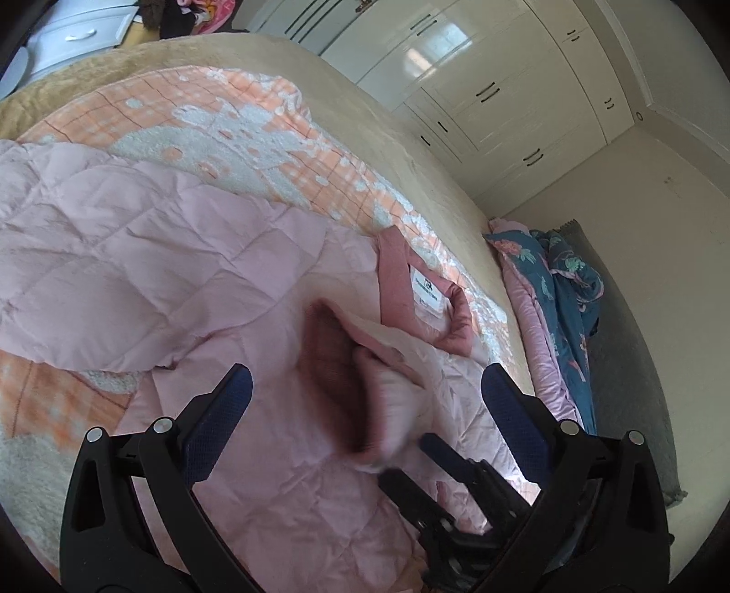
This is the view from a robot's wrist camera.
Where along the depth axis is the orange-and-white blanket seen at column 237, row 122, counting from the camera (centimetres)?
32.3
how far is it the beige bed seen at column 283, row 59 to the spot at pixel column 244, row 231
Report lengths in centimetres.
82.6
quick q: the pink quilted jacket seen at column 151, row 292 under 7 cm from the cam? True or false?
false
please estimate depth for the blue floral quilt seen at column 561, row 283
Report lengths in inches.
44.8
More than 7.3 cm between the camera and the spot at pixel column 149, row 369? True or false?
true
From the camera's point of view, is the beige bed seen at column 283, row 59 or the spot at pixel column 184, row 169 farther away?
beige bed seen at column 283, row 59
